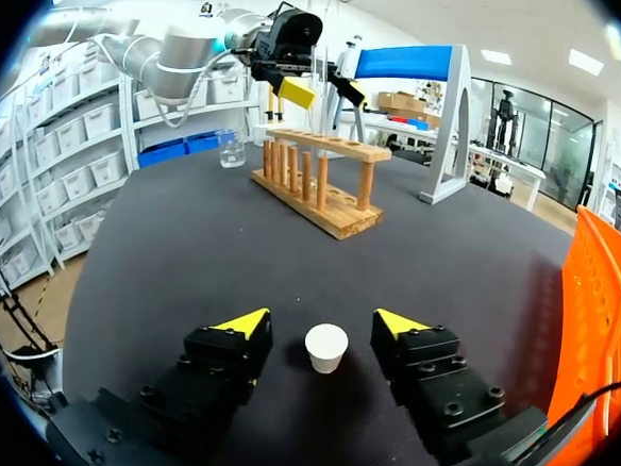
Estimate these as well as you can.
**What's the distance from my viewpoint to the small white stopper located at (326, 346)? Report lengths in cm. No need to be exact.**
10 centimeters.

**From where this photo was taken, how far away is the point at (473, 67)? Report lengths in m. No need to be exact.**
3.23 meters.

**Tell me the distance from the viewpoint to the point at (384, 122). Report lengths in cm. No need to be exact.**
194 centimeters.

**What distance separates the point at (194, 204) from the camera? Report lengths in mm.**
304 millimeters.

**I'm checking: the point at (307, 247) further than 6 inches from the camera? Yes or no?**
Yes.

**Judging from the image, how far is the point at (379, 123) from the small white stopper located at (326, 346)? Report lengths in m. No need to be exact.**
2.29 meters.

